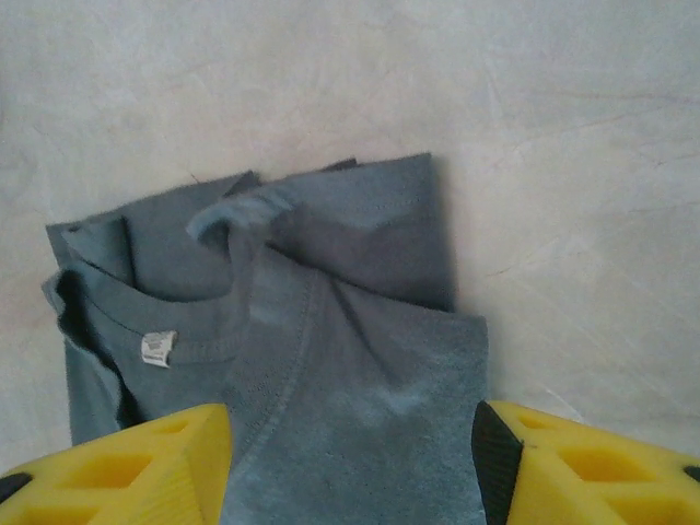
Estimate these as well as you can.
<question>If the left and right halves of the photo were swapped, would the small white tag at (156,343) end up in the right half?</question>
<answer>yes</answer>
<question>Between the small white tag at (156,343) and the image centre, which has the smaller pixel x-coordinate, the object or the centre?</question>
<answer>the object</answer>
